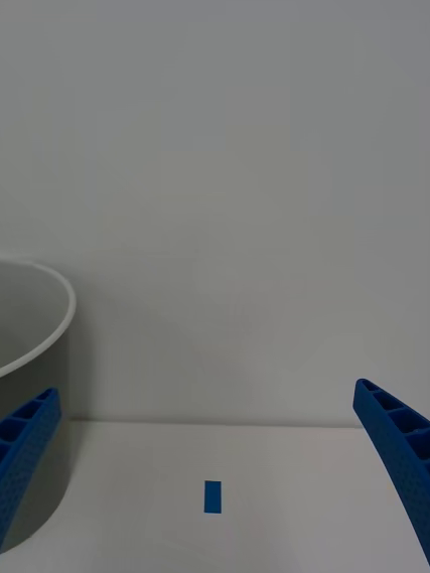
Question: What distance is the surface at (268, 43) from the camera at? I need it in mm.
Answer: Around 326 mm.

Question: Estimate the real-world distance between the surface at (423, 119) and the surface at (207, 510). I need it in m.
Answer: Around 0.450 m.

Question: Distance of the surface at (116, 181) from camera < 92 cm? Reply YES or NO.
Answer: YES.

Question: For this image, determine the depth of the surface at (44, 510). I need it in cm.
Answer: Around 38.5 cm.

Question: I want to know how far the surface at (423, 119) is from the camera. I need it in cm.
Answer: Around 36.0 cm.

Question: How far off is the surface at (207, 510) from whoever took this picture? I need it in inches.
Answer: Around 17.0 in.

